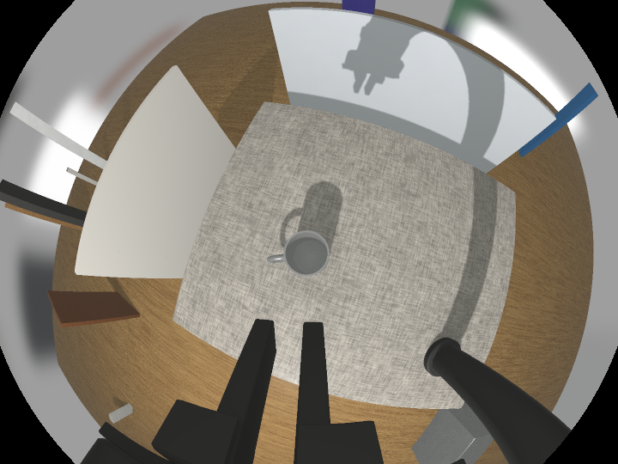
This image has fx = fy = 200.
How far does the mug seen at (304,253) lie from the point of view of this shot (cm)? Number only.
38.8

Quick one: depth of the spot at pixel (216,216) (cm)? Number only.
42.3

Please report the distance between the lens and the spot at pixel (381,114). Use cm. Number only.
56.2

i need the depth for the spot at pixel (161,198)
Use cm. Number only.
54.5

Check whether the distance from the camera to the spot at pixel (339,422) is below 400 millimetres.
No.

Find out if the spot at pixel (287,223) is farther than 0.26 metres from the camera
Yes.

